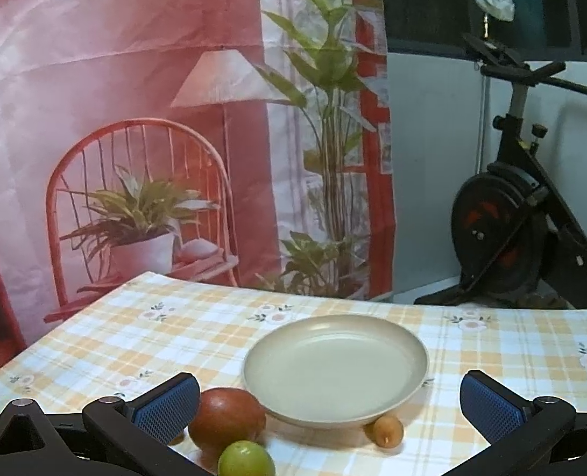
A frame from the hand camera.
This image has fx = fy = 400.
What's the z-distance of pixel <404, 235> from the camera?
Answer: About 159 cm.
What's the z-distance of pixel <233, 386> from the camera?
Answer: About 42 cm.
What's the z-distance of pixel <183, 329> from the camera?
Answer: About 55 cm.
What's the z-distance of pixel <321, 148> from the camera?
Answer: About 101 cm.
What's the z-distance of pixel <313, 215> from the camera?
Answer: About 103 cm.
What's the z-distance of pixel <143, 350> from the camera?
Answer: About 51 cm.
